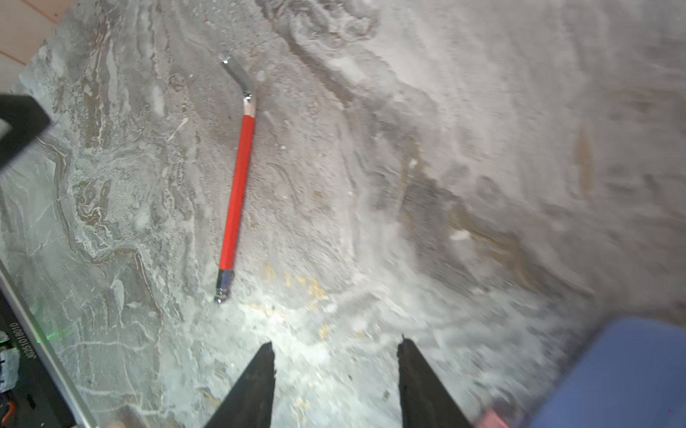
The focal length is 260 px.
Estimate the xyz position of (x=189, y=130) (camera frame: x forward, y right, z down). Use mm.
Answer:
(243, -150, -76)

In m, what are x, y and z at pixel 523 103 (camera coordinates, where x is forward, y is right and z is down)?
(0.199, 0.135, -0.078)

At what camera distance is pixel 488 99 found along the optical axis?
0.665ft

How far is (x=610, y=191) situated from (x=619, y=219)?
19mm

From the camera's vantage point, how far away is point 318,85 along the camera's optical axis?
22.6 cm

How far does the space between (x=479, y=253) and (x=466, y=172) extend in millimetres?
57

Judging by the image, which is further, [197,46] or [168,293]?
[197,46]

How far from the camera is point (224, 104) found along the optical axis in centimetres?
24.0

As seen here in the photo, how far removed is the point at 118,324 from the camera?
0.23 metres

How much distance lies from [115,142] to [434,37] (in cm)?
32.3

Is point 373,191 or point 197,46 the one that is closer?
point 373,191

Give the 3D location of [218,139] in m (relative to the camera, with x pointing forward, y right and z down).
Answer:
(0.237, -0.119, -0.066)

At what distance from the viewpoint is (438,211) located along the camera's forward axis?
0.657ft

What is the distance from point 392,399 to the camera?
0.19 meters

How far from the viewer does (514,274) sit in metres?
0.19

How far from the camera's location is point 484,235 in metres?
0.19

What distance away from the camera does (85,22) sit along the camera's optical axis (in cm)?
28.0

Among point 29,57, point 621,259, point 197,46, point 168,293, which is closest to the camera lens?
point 621,259

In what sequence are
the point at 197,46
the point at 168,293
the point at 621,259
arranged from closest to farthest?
1. the point at 621,259
2. the point at 168,293
3. the point at 197,46

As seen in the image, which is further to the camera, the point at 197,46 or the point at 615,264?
the point at 197,46

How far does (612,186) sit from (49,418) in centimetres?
48.7

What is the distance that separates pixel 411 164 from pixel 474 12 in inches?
5.01

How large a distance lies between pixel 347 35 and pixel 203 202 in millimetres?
193
